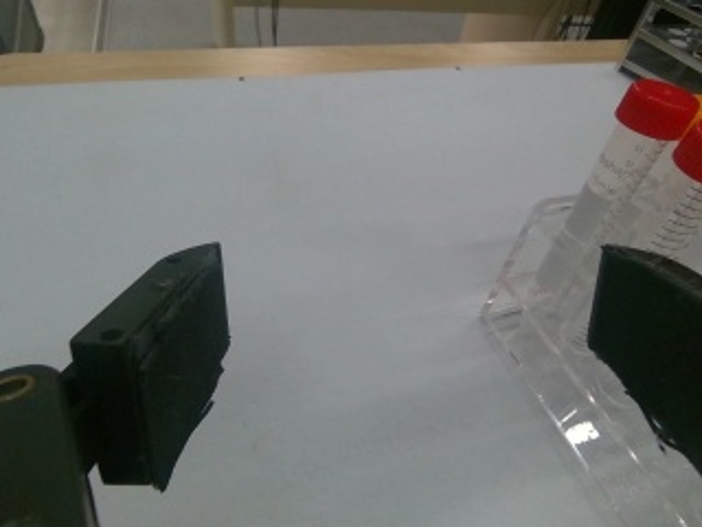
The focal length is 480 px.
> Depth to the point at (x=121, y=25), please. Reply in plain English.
202.7 cm, roughly.
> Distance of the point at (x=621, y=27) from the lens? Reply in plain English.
The depth is 135.9 cm.
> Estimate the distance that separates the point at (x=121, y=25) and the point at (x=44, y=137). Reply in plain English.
They're about 211.3 cm apart.
